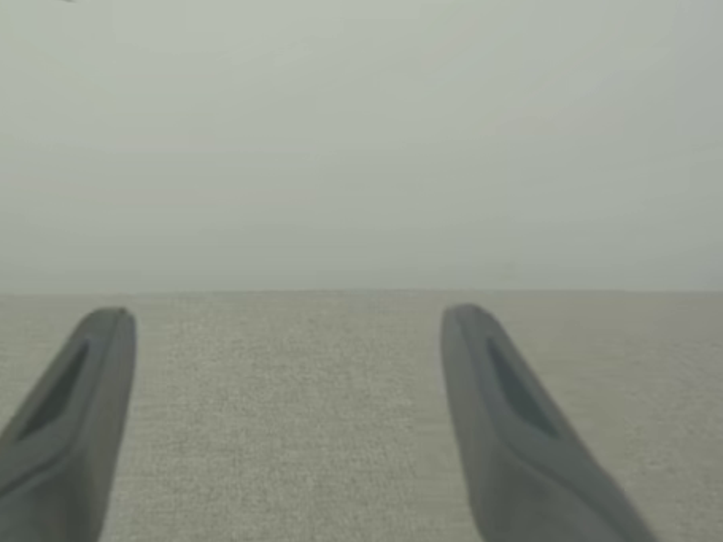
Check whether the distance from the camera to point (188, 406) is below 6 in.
no
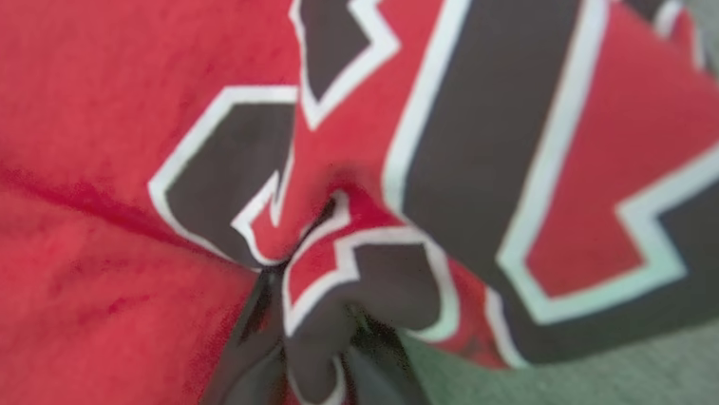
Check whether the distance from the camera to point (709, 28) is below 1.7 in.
no
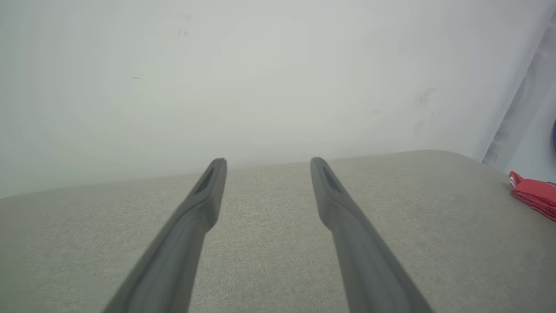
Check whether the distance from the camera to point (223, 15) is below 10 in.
no
